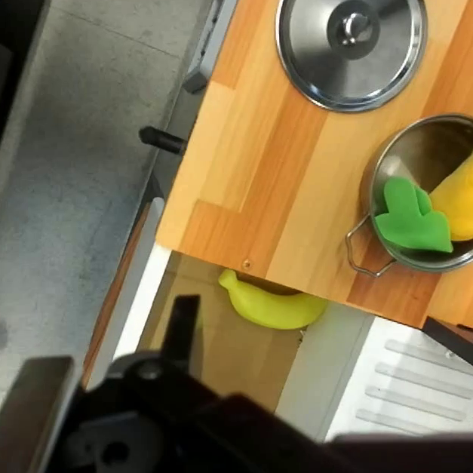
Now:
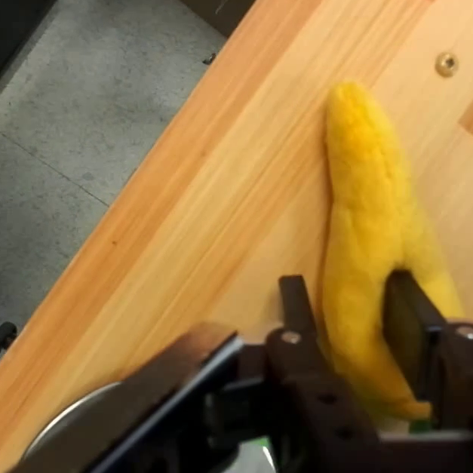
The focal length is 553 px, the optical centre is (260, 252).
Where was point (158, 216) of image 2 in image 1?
out of view
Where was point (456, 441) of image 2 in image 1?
on the gripper
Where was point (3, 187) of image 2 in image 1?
[83, 59]
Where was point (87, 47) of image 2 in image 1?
out of view
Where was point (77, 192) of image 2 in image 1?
[142, 49]
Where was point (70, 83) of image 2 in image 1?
out of view
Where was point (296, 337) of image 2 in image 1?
on the gripper
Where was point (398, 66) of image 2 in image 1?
out of view
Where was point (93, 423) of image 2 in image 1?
on the gripper
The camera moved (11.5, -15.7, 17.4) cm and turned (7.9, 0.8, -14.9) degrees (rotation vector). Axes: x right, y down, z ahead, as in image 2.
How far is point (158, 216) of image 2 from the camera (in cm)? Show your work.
In image 1: out of view, so can't triangulate
Depth ≈ 18.0 cm
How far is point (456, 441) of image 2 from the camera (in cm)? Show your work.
In image 1: it moves with the camera, so can't triangulate
Depth ≈ 9.6 cm
